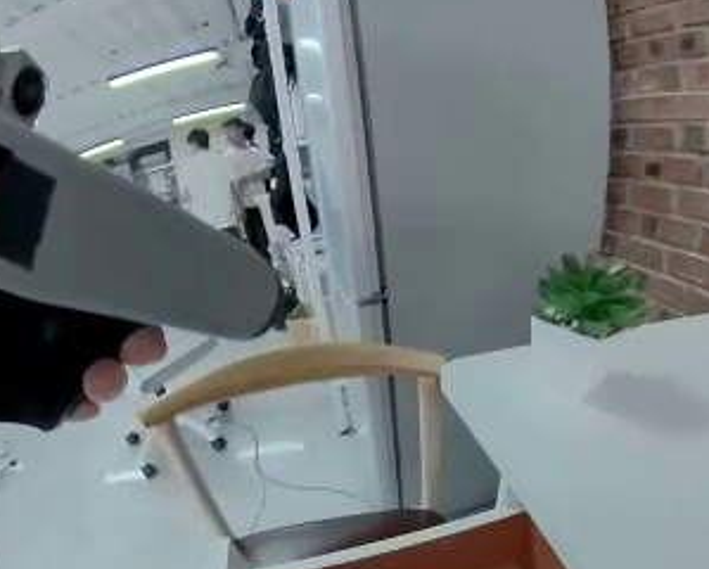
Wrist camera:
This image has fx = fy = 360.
(1) Checking: how far is the drawer located at x=418, y=551 from my camera right now? No need to be exact.
Solution: 26cm
(2) Not the pixel distance, the real one: how far is the drawer located at x=418, y=551 from the spot at pixel x=591, y=484? No need to be exact.
Solution: 20cm
(3) Which one is closer to the lens, the spot at pixel x=662, y=416 or the spot at pixel x=591, y=484, in this image?
Solution: the spot at pixel x=591, y=484
(4) Depth reading at the spot at pixel x=636, y=302? No need to be exact.
Solution: 18cm
